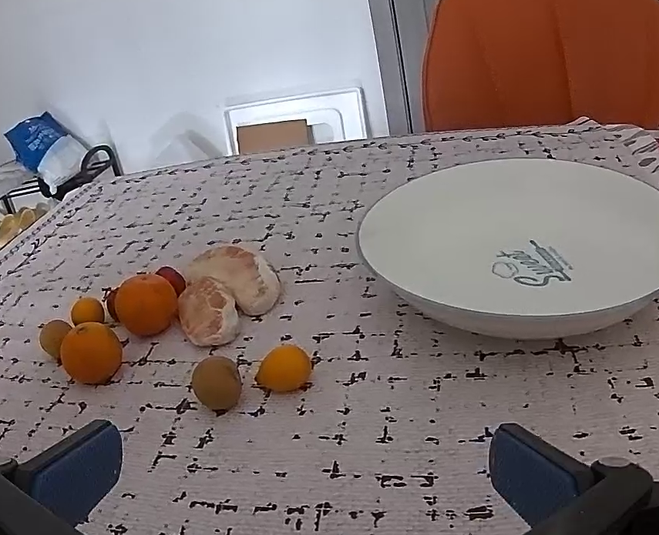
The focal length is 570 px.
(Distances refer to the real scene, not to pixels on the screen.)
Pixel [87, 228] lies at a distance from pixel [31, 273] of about 9.1 cm.
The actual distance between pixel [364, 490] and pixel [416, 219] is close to 20.9 cm.
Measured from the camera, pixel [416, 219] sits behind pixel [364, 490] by 16.1 cm.
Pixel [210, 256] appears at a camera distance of 40.9 cm.
